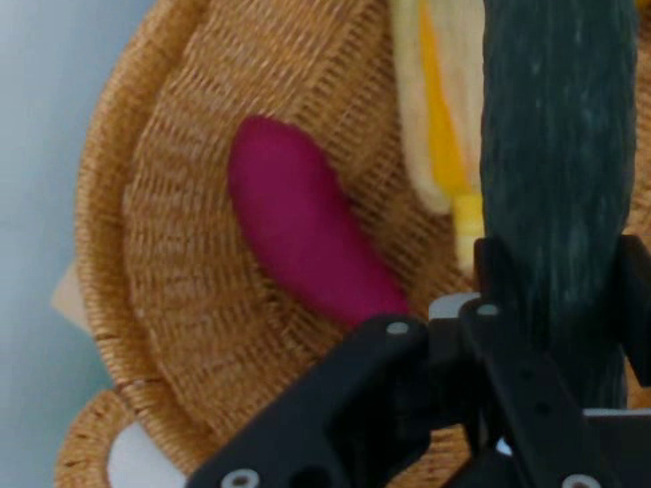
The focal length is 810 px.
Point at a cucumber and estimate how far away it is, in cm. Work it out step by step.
Location: (560, 12)
Edges: (483, 137), (634, 139)
Apparent size = √((634 - 483)² + (139 - 137)²) = 151 px
Real size ≈ 3.3 cm
Distance = focal length · real size / apparent size = 810 · 3.3 / 151 = 17.7 cm
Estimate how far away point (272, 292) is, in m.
0.380
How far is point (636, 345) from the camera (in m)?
0.163
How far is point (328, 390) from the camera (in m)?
0.124
